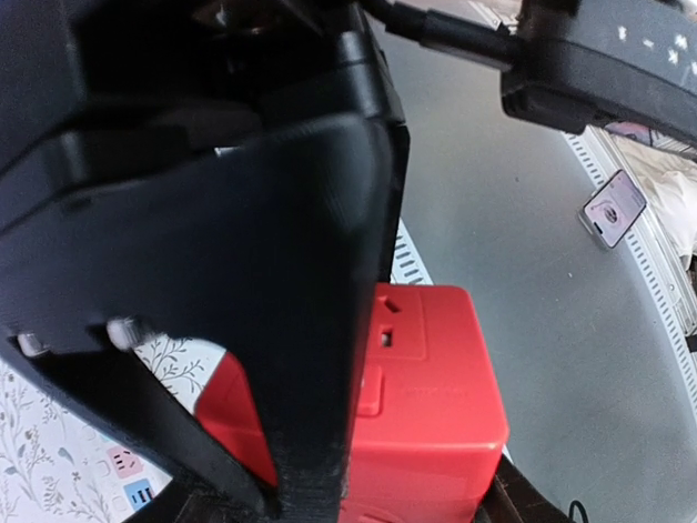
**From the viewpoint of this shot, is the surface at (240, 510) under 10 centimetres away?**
Yes

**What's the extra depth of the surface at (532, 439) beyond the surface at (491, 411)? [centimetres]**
31.6 centimetres

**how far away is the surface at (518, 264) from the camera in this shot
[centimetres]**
44.6 centimetres

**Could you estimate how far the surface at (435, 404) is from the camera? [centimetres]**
6.5 centimetres

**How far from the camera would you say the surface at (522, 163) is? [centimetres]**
49.8 centimetres

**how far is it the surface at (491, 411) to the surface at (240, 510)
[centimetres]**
5.4 centimetres

